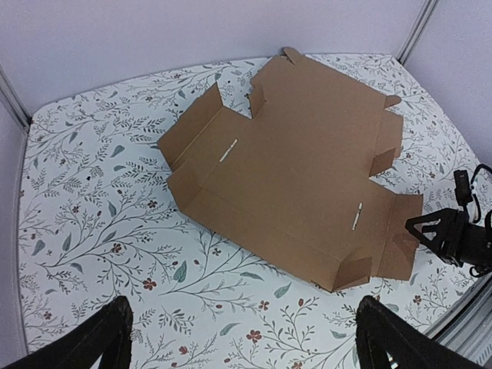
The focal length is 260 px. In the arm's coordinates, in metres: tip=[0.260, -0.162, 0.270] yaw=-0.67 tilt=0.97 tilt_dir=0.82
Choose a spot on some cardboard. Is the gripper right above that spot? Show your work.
Cardboard: pixel (277, 181)
Spot straight below the gripper: (222, 319)
Gap right in the image ≈ 0.087 m
Gap up in the image ≈ 0.223 m
Image right, in the arm's axes = (cos(yaw), sin(yaw)) = (cos(-0.67), sin(-0.67)) = (0.784, -0.621)
Image up, in the arm's axes = (-sin(yaw), cos(yaw)) = (0.621, 0.784)
Move = gap right × image right + gap up × image up = 0.087 × (0.784, -0.621) + 0.223 × (0.621, 0.784) = (0.207, 0.121) m
Goal = tip + move = (0.260, -0.162) + (0.207, 0.121) = (0.467, -0.041) m
Distance to move = √(0.207² + 0.121²) = 0.240 m
Lined up (within 0.02 m)? 0.240 ≥ 0.02, so no
